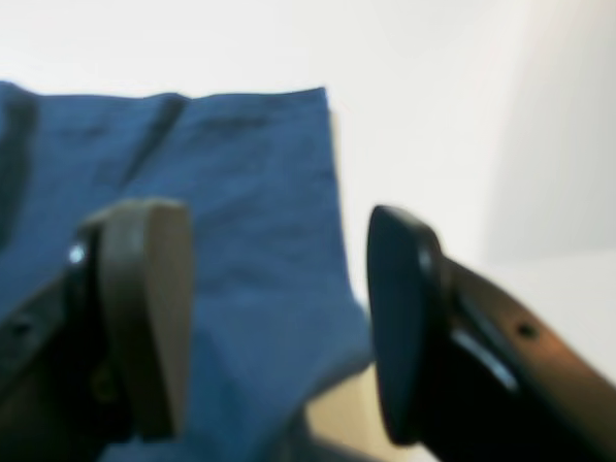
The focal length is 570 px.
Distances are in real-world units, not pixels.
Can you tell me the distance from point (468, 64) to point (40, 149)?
21.4 centimetres

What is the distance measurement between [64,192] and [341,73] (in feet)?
0.47

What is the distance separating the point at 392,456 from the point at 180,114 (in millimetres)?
171

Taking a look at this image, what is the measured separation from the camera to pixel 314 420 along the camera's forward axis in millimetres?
201

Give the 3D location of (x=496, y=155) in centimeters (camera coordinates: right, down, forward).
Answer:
(9.0, -3.5, 28.2)

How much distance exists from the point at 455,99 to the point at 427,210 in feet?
0.23

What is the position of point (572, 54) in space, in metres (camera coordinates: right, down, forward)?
(0.142, -0.094, 0.325)

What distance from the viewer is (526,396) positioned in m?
0.07

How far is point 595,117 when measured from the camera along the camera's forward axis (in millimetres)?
305

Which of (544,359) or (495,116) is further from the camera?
(495,116)

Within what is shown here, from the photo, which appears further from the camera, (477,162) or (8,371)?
(477,162)

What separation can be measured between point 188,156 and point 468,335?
19.0cm

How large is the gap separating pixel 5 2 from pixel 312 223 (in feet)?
0.61

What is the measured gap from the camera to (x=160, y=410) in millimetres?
89

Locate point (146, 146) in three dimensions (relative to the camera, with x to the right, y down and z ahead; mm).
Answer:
(-71, -36, 247)

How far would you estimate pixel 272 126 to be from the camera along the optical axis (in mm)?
265

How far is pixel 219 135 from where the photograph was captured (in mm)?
257

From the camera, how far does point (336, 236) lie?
24.3 cm

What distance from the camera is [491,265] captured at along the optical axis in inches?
9.84

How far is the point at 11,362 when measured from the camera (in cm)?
7.0
